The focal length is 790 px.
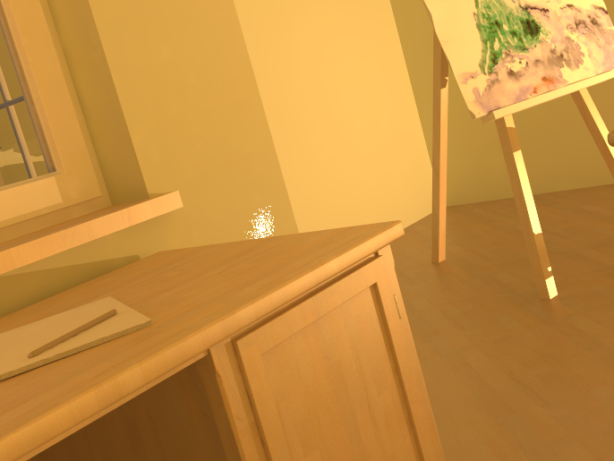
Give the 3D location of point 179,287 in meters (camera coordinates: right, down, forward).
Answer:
(-0.21, 0.10, 1.34)

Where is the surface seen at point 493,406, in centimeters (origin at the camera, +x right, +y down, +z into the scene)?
(53, 50, 223)

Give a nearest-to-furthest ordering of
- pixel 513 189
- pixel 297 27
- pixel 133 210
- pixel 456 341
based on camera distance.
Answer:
pixel 133 210 → pixel 456 341 → pixel 513 189 → pixel 297 27

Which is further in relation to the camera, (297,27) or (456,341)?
(297,27)

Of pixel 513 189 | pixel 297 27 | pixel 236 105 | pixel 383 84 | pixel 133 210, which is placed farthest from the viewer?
pixel 383 84

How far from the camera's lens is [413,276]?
12.7 ft

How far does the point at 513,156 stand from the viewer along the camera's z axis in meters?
3.02

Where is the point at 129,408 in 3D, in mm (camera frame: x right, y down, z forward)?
(-277, 279, 1266)

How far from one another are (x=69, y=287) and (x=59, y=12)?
656mm

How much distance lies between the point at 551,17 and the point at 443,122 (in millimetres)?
696

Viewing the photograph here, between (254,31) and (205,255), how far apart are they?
286 centimetres

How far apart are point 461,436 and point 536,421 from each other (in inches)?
7.9

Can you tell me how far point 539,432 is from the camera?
2004 millimetres

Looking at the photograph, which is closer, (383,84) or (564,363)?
(564,363)

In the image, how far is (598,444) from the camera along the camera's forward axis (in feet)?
6.13

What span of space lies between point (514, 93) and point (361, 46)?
208 centimetres

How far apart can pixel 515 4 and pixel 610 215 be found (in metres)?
1.36

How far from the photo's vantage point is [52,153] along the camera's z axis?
1.85m

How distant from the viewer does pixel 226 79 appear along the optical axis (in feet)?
6.86

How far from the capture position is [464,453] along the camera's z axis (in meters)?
2.01

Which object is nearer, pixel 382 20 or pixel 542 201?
pixel 542 201

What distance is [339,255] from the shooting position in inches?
49.3

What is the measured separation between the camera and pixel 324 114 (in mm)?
4601
